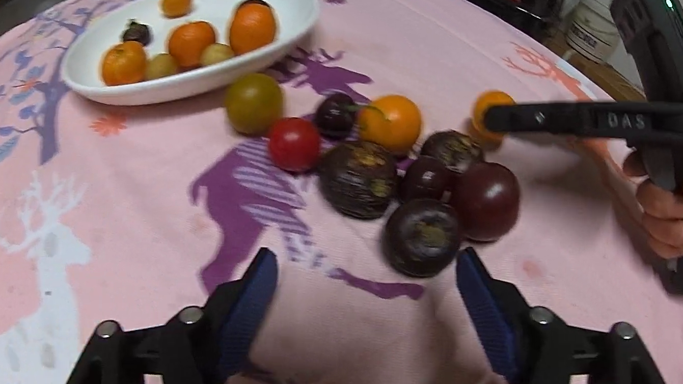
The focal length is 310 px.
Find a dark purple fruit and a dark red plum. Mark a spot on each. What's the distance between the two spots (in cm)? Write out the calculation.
Dark purple fruit: pixel (422, 238), depth ≈ 13.7 cm
Dark red plum: pixel (488, 201), depth ≈ 14.5 cm
Offset across the image ≈ 3.8 cm
Depth offset = 14.5 - 13.7 = 0.8 cm
Total distance = √(offset across the image² + depth offset²) = √(3.8² + 0.8²) = 3.9 cm
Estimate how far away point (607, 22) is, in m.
0.867
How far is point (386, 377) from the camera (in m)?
0.111
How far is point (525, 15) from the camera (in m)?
0.841
